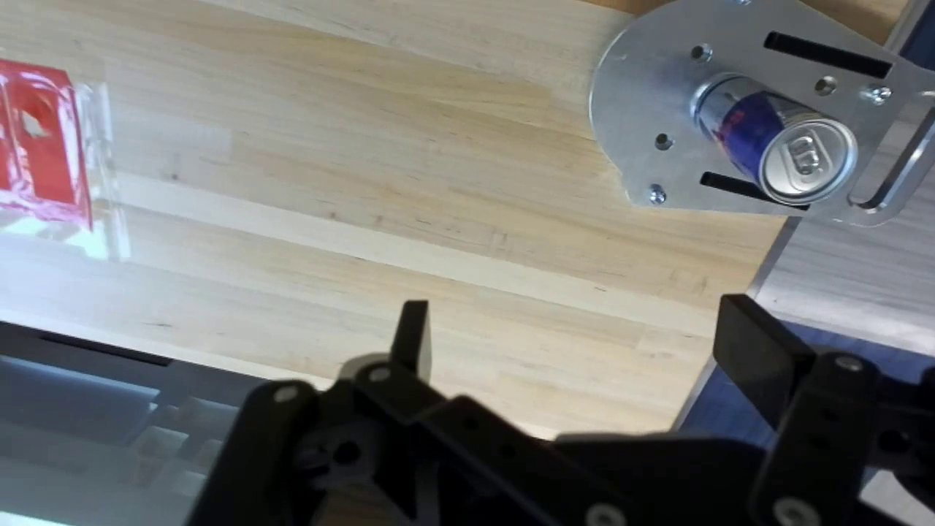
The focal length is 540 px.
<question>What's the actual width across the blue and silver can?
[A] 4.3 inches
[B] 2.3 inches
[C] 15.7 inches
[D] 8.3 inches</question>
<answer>B</answer>
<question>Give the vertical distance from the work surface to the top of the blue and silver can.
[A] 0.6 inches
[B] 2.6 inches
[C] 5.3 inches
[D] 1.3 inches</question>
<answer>C</answer>
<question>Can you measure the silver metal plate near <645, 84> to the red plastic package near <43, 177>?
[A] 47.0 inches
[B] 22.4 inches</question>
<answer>B</answer>
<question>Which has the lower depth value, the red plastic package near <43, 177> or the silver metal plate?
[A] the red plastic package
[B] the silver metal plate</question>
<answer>B</answer>
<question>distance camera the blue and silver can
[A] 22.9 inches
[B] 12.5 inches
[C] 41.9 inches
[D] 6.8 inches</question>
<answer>B</answer>
